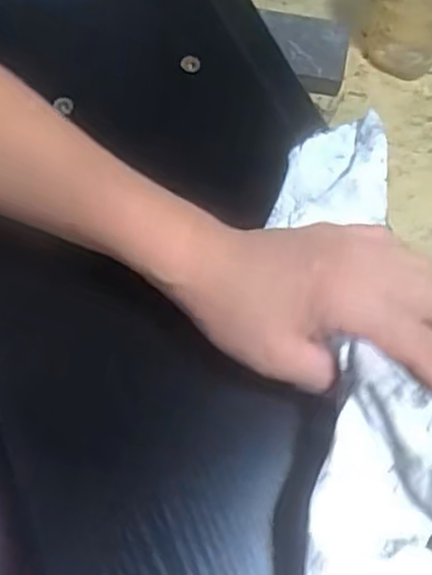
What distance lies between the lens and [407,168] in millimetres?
614

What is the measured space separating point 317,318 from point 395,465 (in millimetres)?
71

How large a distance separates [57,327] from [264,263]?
0.445ft

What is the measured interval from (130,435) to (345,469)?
0.424 ft

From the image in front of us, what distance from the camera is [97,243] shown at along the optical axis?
36.2 cm

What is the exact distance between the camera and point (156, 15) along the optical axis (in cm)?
49.2

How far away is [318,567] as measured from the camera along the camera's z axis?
0.302 meters

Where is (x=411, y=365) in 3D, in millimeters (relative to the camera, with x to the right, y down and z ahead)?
(87, 34, 324)

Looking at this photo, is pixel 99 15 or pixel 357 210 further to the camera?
pixel 99 15

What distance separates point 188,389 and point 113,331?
0.171 feet

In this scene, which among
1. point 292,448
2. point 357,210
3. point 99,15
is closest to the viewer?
point 292,448

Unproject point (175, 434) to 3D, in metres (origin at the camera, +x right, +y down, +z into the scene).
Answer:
(-0.022, 0.077, 0.390)

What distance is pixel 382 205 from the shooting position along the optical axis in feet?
1.402

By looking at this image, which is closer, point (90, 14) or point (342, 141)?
point (342, 141)

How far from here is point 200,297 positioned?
33.9cm

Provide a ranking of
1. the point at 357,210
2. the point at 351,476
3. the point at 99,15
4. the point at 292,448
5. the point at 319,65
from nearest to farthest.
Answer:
the point at 351,476 → the point at 292,448 → the point at 357,210 → the point at 99,15 → the point at 319,65

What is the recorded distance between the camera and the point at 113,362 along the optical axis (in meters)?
0.399

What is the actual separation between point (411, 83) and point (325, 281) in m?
0.397

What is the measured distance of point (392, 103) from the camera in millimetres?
639

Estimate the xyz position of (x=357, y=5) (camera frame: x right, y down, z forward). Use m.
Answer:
(0.143, -0.285, 0.707)

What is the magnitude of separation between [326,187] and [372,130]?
2.05 inches

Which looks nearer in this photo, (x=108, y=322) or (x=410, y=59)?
(x=108, y=322)

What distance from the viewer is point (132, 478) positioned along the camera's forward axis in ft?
1.285
